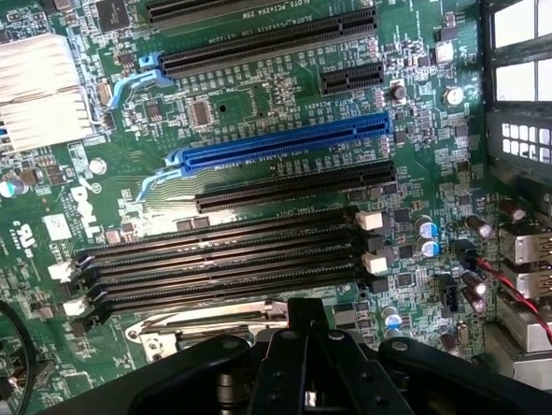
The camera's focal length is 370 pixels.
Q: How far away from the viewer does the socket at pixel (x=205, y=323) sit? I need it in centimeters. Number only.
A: 19.2
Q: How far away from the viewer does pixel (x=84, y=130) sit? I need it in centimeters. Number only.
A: 16.1
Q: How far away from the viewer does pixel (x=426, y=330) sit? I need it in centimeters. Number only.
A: 18.8
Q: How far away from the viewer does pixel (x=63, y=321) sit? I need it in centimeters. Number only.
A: 20.3
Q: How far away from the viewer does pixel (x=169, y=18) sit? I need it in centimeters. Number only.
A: 14.6
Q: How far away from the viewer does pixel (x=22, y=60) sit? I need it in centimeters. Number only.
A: 15.5
